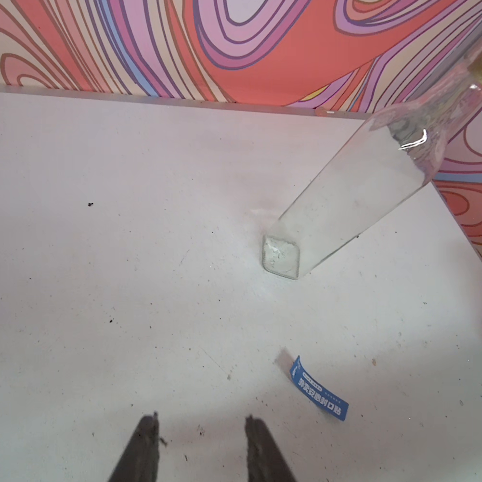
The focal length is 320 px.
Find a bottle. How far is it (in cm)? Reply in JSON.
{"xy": [390, 159], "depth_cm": 24.3}
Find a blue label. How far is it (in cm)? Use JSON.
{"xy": [322, 397], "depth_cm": 33.5}
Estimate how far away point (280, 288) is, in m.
0.39
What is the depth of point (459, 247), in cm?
53.2
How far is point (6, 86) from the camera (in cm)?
40.6
